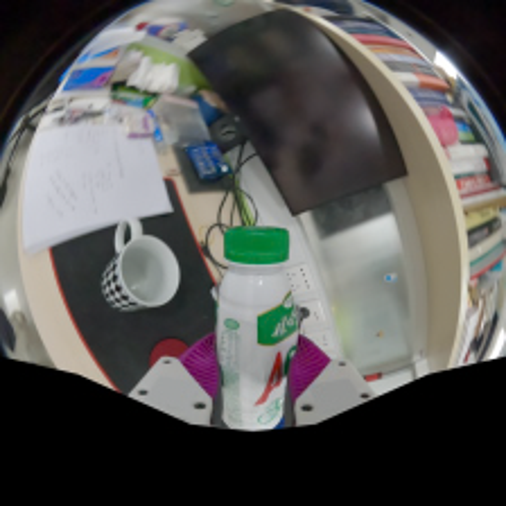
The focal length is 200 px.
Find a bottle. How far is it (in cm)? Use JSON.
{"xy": [256, 328], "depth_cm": 9.2}
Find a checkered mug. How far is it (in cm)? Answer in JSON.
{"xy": [145, 272], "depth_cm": 24.4}
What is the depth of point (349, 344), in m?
0.574
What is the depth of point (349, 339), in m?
0.570
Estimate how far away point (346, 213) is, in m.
0.487
